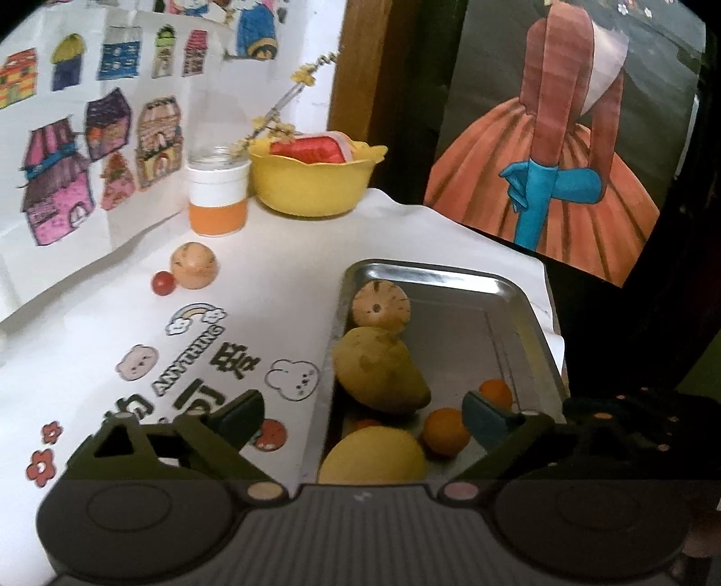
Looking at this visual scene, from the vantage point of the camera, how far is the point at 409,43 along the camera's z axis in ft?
1.744

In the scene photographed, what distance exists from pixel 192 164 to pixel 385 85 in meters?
0.385

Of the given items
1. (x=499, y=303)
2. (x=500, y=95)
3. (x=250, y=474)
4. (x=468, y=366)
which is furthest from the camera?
(x=500, y=95)

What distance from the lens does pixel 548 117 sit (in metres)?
0.559

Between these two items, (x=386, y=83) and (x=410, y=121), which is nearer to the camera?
(x=386, y=83)

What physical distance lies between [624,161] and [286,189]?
0.743 m

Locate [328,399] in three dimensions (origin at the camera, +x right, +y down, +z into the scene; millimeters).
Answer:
(-24, 60, 225)

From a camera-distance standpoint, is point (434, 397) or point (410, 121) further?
point (410, 121)

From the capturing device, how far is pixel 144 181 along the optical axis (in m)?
0.293

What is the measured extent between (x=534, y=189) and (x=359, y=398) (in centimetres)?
69.3

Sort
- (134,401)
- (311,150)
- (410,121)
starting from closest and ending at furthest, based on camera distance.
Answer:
(134,401), (311,150), (410,121)

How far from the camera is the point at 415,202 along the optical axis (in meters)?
0.795

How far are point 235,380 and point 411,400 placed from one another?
0.430ft

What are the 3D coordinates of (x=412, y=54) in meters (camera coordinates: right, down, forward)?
(0.110, -0.572, 0.570)

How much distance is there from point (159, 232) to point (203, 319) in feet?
0.558

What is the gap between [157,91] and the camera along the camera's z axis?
25.1cm

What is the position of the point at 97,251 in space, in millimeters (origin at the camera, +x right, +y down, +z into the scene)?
(-271, -63, 258)

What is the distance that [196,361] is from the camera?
243 mm

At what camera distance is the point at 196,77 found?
0.962ft

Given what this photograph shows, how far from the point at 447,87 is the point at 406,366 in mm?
675

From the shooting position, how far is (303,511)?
0.175ft

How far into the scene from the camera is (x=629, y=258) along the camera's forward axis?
657 mm

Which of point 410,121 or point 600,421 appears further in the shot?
point 410,121
